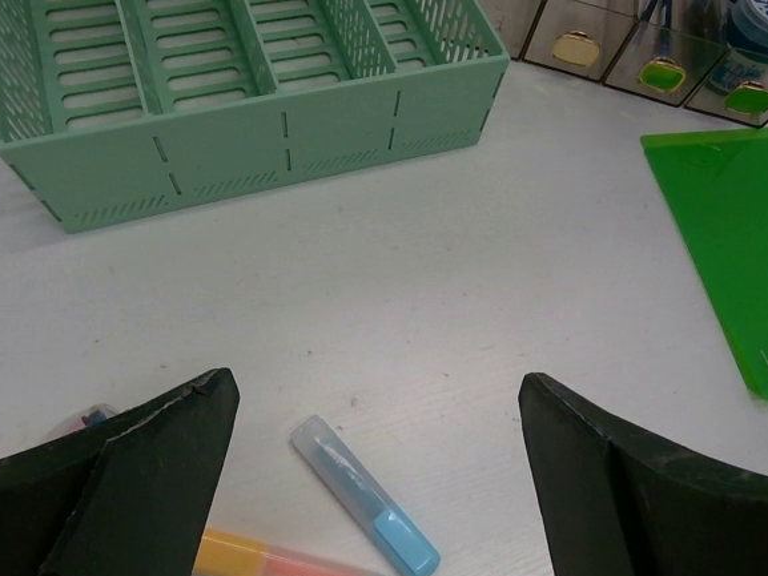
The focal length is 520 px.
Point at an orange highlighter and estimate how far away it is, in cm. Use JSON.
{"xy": [252, 564], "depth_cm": 28.9}
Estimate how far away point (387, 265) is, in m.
0.39
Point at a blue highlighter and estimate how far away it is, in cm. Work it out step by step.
Position in the image: (382, 519)
Edges: (301, 425), (430, 575)
Size in the image = √((430 - 301)² + (575 - 425)²) = 198 px
Physical size ≈ 11.7 cm
Depth = focal length · physical size / size in the image = 520 · 11.7 / 198 = 30.7 cm
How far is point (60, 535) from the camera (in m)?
0.07
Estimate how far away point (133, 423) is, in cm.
10.1
